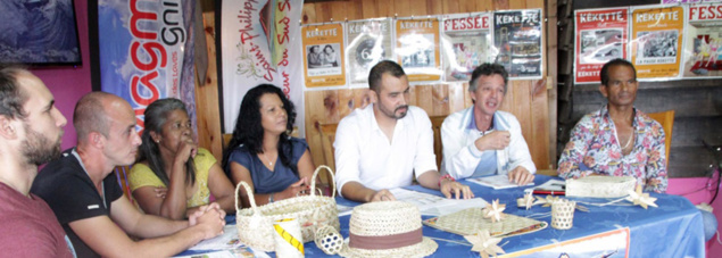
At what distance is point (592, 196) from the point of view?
208 cm

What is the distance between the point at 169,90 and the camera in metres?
2.98

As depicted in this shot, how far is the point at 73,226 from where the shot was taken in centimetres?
160

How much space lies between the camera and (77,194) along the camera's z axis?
5.32 ft

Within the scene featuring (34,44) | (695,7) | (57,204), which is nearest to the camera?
(57,204)

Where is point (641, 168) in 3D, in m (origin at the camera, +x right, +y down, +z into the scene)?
(1.56, 0.22, 2.80)

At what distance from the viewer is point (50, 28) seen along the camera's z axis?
2.71m

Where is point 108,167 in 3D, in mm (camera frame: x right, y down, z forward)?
(-937, 144, 1874)

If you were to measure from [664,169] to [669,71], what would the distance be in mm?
1235

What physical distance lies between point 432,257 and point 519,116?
2732mm

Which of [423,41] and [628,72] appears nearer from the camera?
[628,72]

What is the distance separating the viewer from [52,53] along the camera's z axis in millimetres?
2734

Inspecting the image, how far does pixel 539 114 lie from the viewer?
3912 millimetres

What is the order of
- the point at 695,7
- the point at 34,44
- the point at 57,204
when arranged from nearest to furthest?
the point at 57,204
the point at 34,44
the point at 695,7

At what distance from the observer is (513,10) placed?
3820mm

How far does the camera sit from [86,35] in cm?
303

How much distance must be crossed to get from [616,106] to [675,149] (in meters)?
1.21

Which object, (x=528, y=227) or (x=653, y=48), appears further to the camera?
(x=653, y=48)

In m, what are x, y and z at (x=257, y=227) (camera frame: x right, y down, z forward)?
(-0.31, 0.30, 1.52)

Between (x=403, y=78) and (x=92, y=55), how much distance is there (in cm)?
159

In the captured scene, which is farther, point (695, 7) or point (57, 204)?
point (695, 7)

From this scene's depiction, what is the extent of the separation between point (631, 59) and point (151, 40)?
328 centimetres

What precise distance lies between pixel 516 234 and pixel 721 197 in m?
2.91
